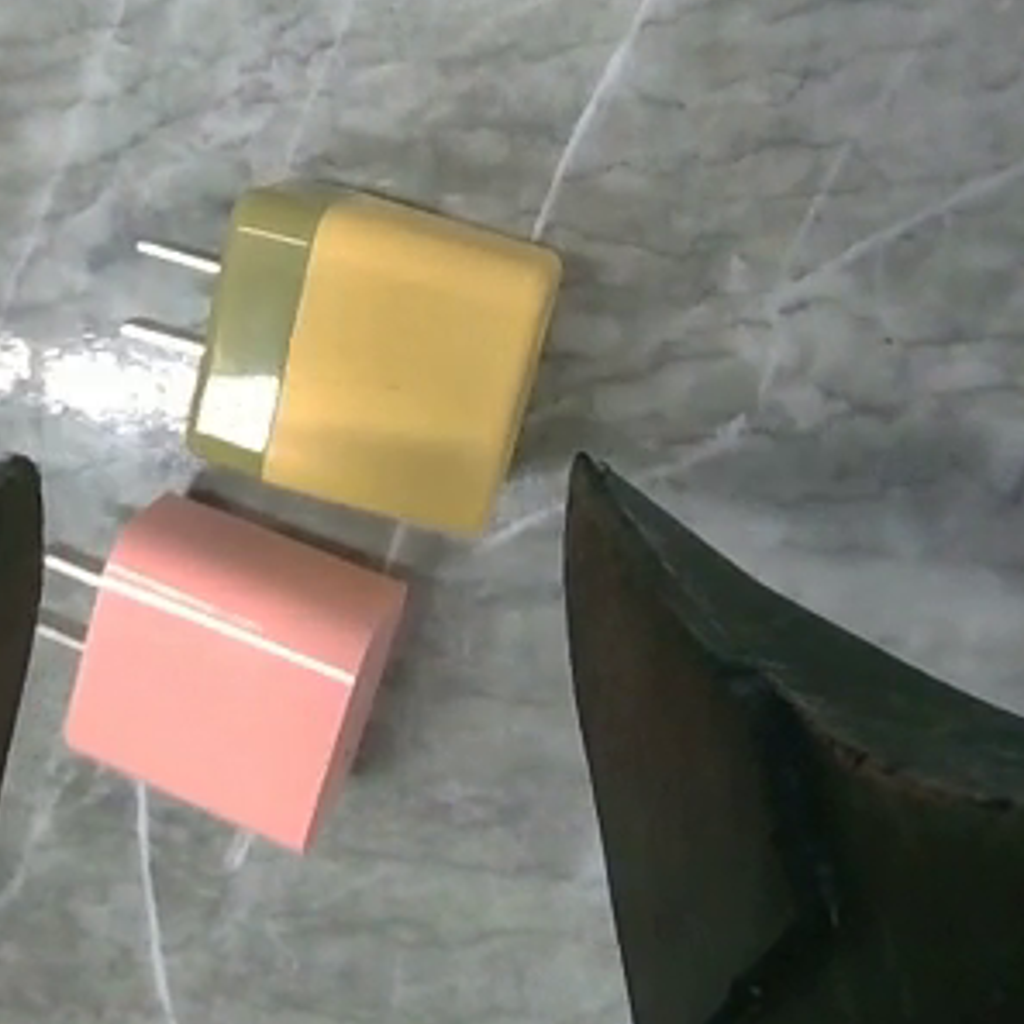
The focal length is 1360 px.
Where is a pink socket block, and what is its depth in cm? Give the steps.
Position in the image: (236, 639)
Edge pixels: (179, 793), (279, 536)
Size in the image = sqrt((279 - 179)^2 + (793 - 536)^2) = 276 px
Physical size: about 4.2 cm
Distance = focal length * physical size / size in the image = 1360 * 4.2 / 276 = 20.7 cm
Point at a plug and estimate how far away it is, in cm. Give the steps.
Position in the image: (367, 356)
Edge pixels: (289, 486), (371, 194)
Size in the image = sqrt((371 - 289)^2 + (486 - 194)^2) = 303 px
Physical size: about 4.2 cm
Distance = focal length * physical size / size in the image = 1360 * 4.2 / 303 = 18.9 cm
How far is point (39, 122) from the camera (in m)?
0.22
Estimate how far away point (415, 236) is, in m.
0.18
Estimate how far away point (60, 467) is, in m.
0.23
